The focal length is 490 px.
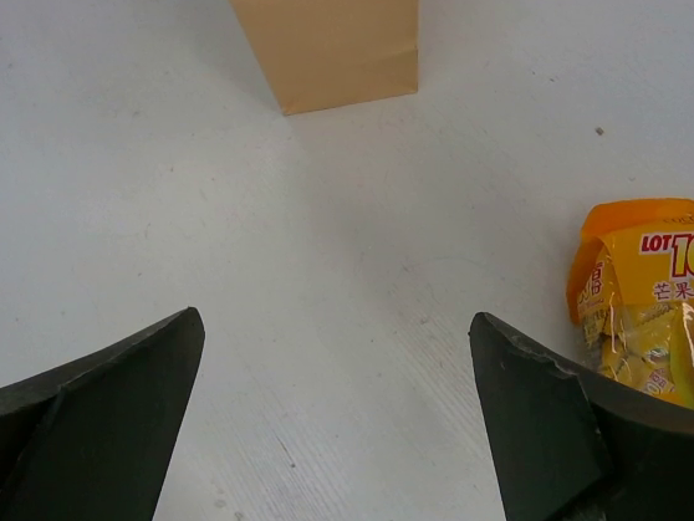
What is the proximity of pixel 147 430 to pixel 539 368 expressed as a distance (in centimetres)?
8.8

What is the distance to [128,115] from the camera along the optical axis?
0.421m

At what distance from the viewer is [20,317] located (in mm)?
380

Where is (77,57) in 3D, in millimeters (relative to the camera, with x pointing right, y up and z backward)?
(-245, 184, -446)

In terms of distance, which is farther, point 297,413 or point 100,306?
point 100,306

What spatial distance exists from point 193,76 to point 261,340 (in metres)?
0.239

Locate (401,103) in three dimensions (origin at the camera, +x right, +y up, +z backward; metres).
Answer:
(0.043, 0.125, -0.391)

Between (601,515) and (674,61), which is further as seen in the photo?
(674,61)

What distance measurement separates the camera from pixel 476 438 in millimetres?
314

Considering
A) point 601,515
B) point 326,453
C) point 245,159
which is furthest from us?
point 245,159

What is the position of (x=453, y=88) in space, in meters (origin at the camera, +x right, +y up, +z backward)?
(0.085, 0.137, -0.390)

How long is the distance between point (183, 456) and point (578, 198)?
0.336 meters

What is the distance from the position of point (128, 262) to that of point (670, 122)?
0.428 m

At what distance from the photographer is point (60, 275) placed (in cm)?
38.6

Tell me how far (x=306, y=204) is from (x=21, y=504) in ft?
1.038

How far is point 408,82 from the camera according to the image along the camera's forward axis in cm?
37.9

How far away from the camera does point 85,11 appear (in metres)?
0.460

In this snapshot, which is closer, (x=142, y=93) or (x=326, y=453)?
(x=326, y=453)

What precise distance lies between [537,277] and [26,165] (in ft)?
1.399

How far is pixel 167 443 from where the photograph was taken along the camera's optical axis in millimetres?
124

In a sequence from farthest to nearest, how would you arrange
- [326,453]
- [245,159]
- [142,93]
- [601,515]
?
[142,93] > [245,159] > [326,453] > [601,515]

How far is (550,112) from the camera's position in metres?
0.374

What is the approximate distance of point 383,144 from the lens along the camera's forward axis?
0.383m
